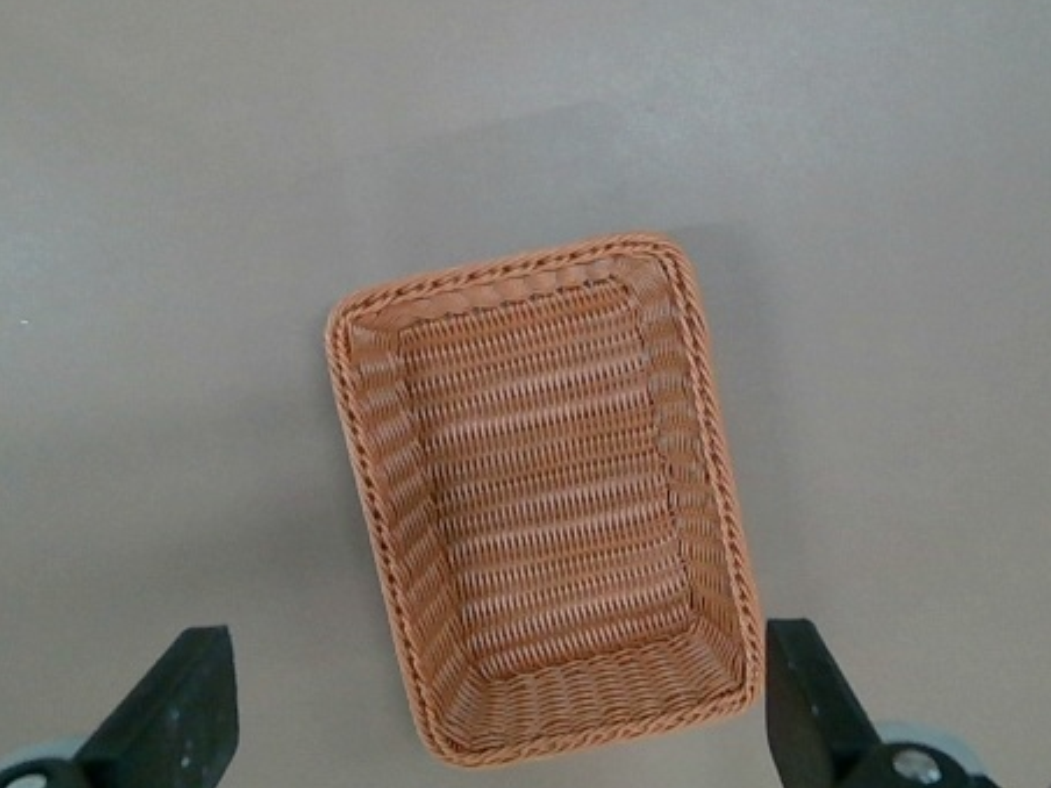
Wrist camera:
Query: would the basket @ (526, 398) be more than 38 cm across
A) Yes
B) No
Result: B) No
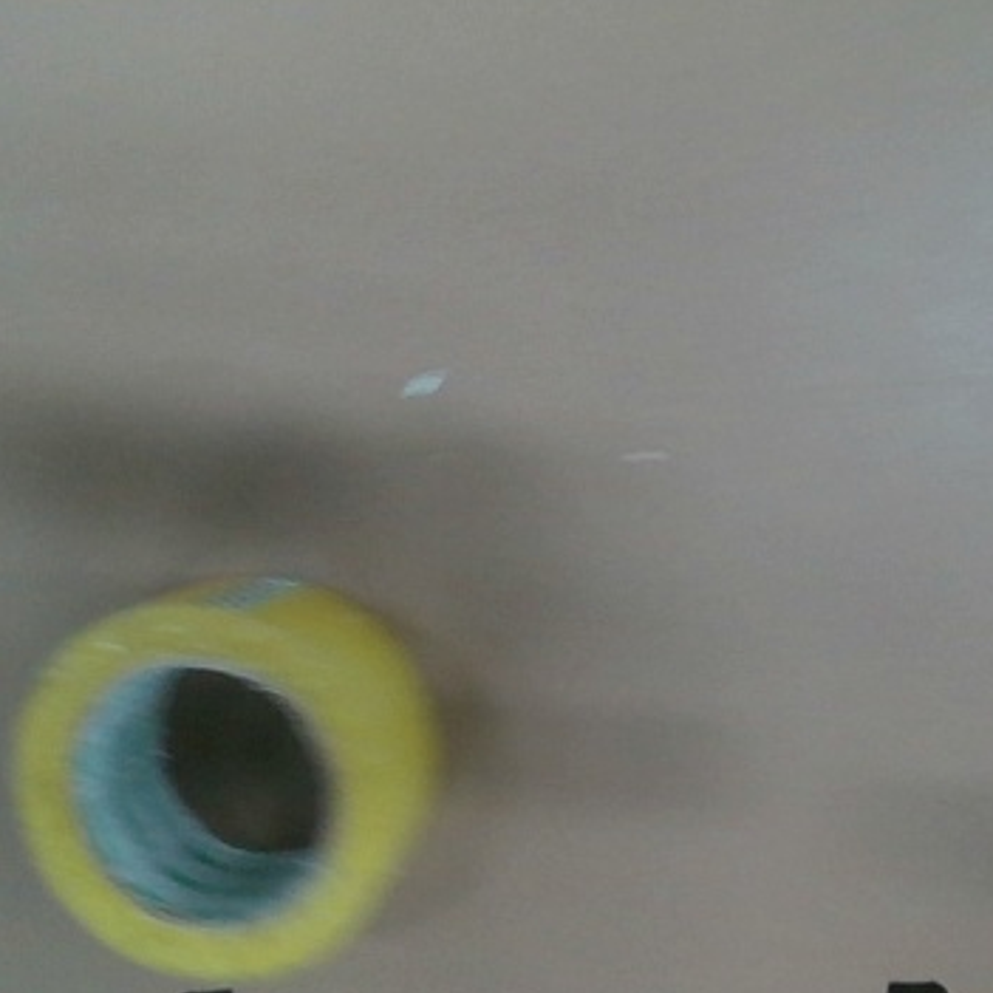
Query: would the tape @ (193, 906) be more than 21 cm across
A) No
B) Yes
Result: A) No
